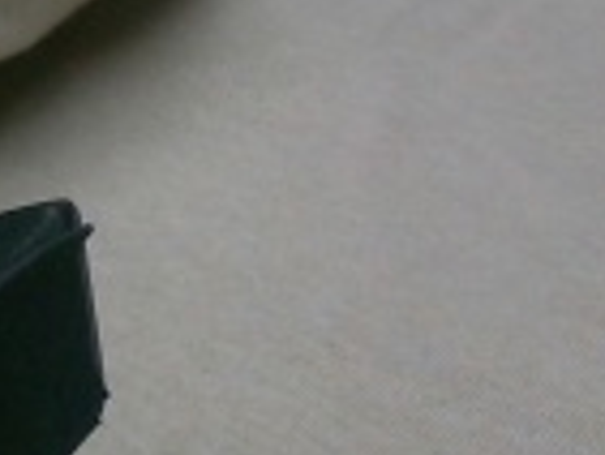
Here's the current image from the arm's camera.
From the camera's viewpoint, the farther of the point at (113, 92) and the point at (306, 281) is the point at (113, 92).
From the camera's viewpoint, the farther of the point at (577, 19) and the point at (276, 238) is the point at (577, 19).
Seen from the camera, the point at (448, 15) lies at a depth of 31.7 cm.
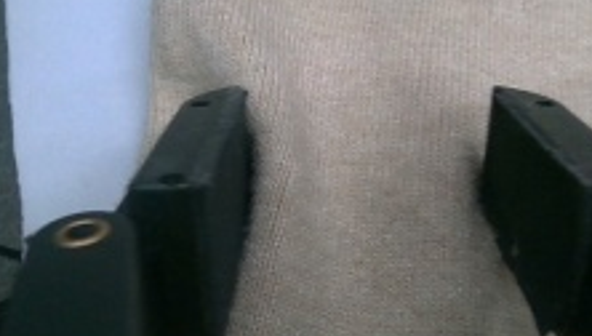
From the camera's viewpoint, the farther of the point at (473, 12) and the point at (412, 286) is the point at (473, 12).
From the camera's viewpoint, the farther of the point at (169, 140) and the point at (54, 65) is the point at (54, 65).
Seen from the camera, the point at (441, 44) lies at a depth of 12.5 cm.
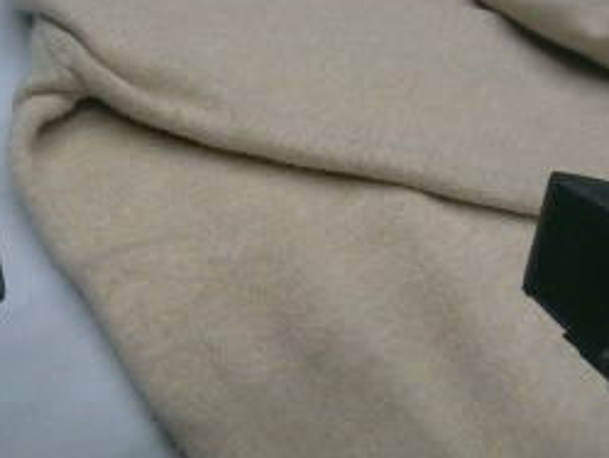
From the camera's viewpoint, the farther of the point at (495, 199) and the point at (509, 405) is the point at (495, 199).
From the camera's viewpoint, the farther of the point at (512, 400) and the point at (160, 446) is the point at (512, 400).
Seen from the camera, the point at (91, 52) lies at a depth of 18.0 cm.
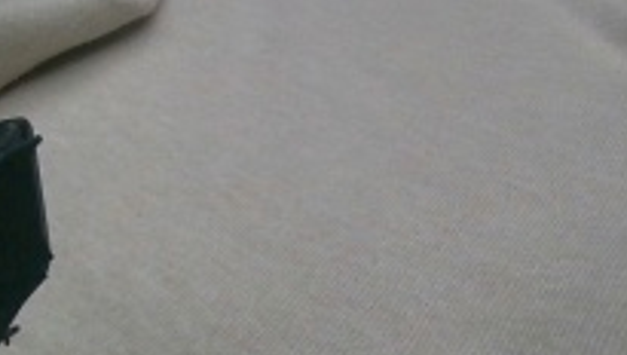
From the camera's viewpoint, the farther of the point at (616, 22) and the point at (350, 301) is the point at (616, 22).
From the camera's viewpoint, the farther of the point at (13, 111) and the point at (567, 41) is the point at (567, 41).
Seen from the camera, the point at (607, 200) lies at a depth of 18.1 cm.
